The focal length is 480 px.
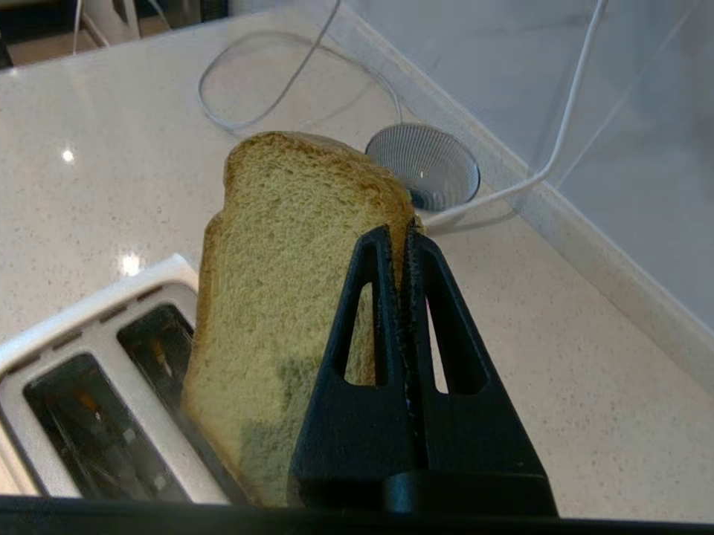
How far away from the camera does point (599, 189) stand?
46.8cm

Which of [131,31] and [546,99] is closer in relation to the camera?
[546,99]

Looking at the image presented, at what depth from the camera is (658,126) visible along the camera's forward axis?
40.2 centimetres

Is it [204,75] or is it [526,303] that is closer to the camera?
[526,303]

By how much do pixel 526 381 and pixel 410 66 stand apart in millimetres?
392

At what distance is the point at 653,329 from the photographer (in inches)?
18.64

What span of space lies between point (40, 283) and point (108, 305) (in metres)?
0.22

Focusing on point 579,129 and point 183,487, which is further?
point 579,129

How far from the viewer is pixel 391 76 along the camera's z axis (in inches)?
23.92

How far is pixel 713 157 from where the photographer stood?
1.249 ft

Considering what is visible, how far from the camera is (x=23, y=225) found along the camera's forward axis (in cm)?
41.2

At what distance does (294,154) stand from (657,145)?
0.39 m

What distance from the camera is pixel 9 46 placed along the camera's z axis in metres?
1.66

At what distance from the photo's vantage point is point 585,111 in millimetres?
443

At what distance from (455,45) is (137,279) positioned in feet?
1.45

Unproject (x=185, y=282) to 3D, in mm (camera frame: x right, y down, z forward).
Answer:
(-83, 7, 232)

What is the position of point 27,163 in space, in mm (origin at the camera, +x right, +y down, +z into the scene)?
(-313, -99, 449)

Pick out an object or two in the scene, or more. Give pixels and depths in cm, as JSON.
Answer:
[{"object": "small ribbed white dish", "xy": [423, 165], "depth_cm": 50.4}]
